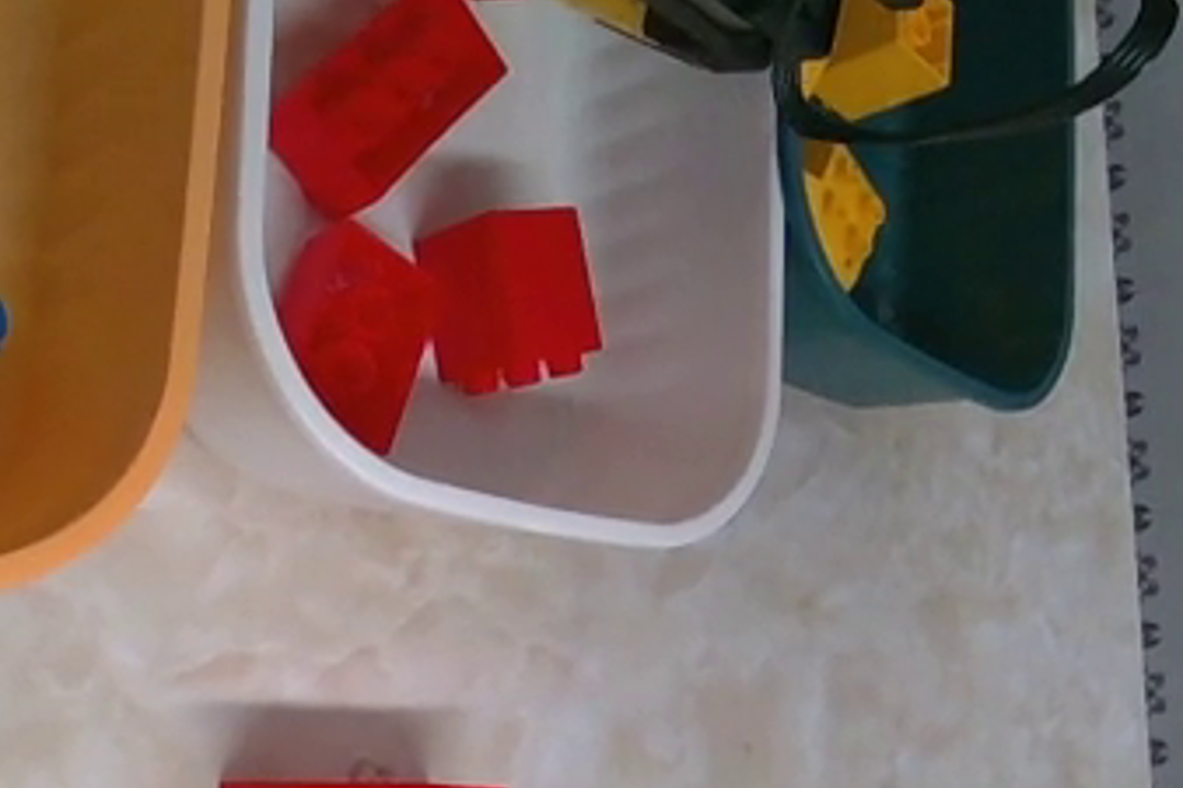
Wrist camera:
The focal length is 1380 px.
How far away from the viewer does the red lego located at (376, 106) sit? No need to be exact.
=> Approximately 33 centimeters.
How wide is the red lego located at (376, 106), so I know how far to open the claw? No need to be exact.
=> About 3 centimeters.
